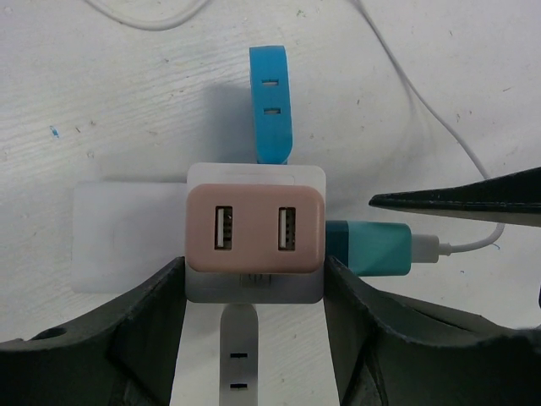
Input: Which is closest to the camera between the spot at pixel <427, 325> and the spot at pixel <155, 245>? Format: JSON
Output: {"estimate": "spot at pixel <427, 325>"}
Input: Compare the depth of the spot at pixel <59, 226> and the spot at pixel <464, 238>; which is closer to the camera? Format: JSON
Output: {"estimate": "spot at pixel <59, 226>"}
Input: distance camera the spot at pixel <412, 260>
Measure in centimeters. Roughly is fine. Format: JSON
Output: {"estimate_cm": 16}
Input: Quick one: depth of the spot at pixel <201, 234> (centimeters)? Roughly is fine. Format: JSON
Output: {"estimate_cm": 9}
